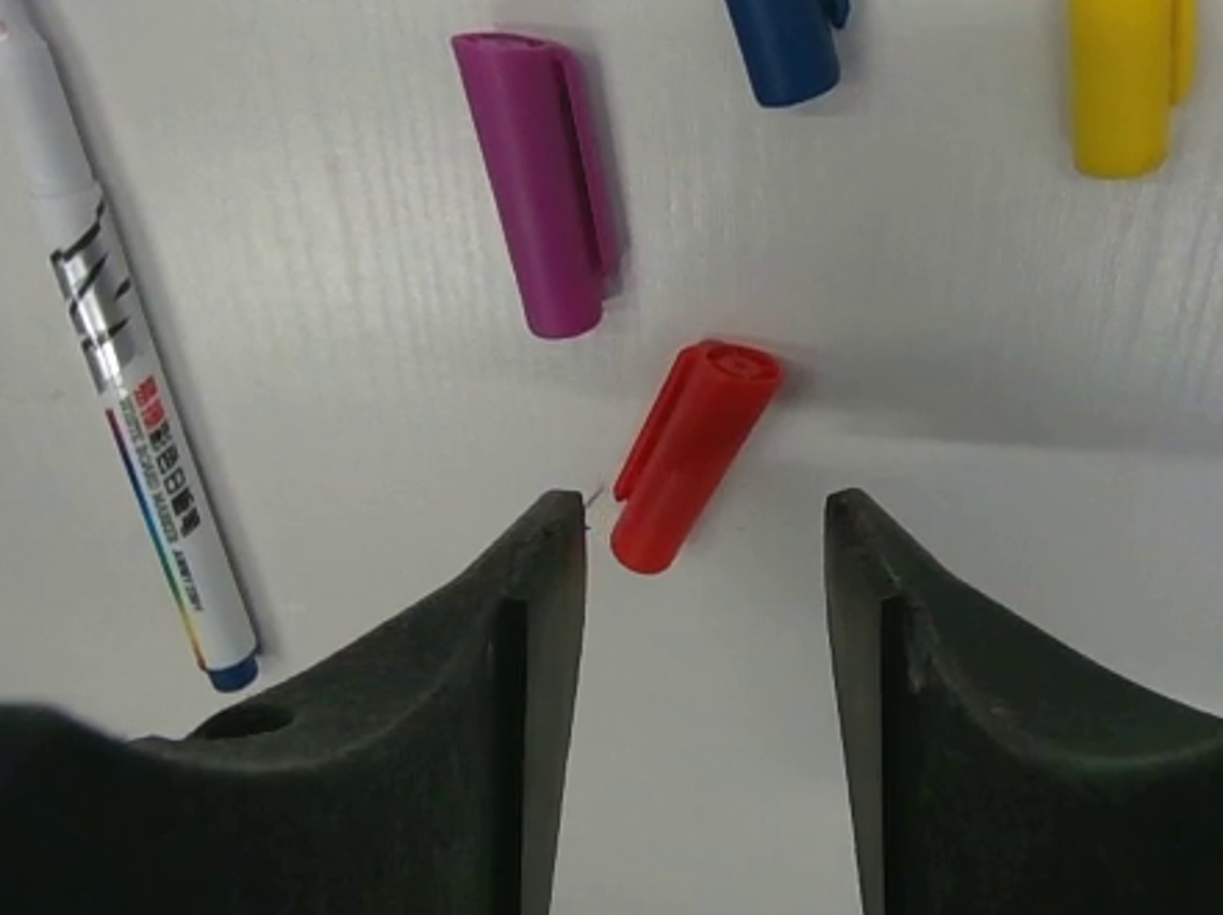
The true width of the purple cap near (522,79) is 1.4 cm.
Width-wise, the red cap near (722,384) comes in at 1.4 cm.
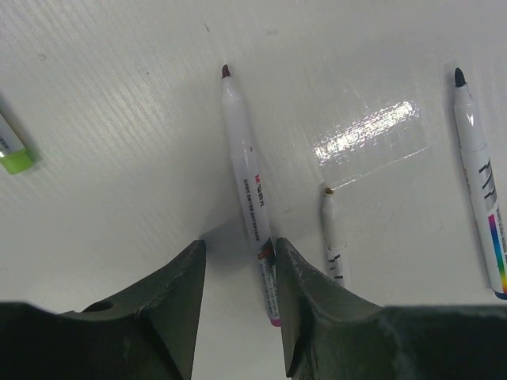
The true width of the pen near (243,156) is 1.0 cm.
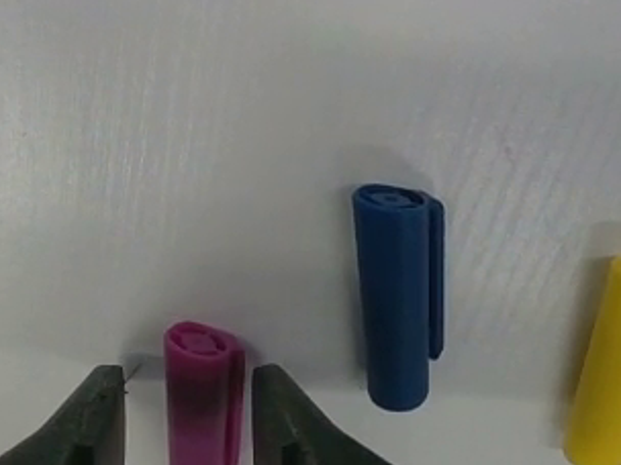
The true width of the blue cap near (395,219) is 1.4 cm.
